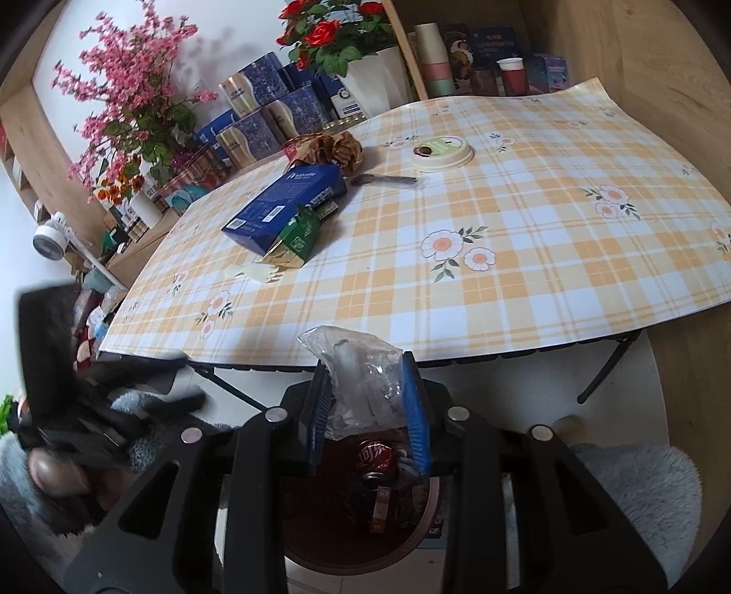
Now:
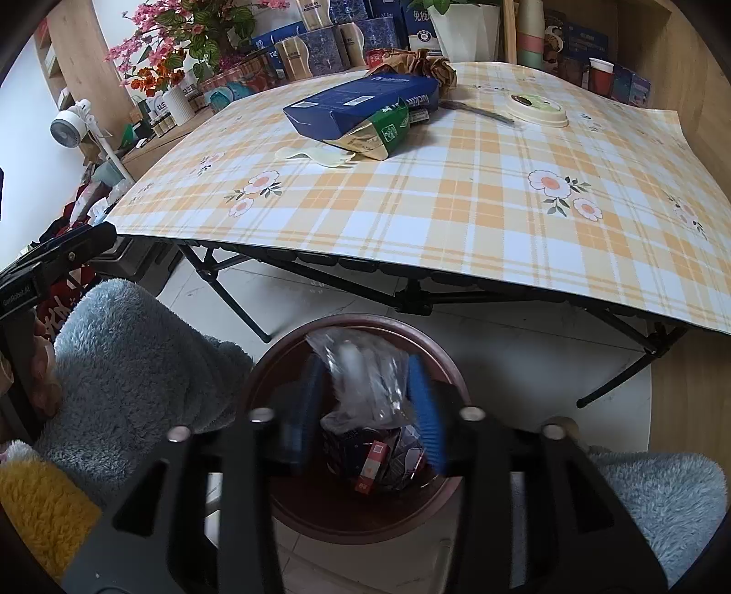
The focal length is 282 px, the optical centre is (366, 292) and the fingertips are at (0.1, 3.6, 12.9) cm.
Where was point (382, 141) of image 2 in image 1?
[295, 253]
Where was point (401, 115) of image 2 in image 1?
[302, 226]
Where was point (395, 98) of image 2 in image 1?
[297, 207]
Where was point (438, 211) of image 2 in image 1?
[339, 311]
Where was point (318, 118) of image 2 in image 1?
[245, 239]
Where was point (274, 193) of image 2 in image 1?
[228, 314]
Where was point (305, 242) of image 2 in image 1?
[251, 358]
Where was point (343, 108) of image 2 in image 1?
[261, 226]
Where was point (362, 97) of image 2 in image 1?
[277, 208]
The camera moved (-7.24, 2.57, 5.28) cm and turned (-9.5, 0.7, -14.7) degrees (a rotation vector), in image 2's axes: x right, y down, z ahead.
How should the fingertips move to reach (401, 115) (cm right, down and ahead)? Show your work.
Match in image 1: (302, 226)
Lens distortion: too large to triangulate
Depth ≈ 21.0 cm
Right of the camera ≈ 3.1 cm
Down from the camera ≈ -15.4 cm
From the fingertips = (right, down, depth) - fingertips = (3.1, -15.4, 21.0) - (0.1, 3.6, 12.9) = (3.0, -19.0, 8.1) cm
Between the fingers? no
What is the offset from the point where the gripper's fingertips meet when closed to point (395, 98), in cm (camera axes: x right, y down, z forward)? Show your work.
Match in image 1: (297, 207)
Lens distortion: too large to triangulate
Depth ≈ 23.2 cm
Right of the camera ≈ 3.0 cm
Down from the camera ≈ -19.4 cm
From the fingertips = (right, down, depth) - fingertips = (3.0, -19.4, 23.2) - (0.1, 3.6, 12.9) = (2.9, -23.0, 10.3) cm
Between the fingers? no
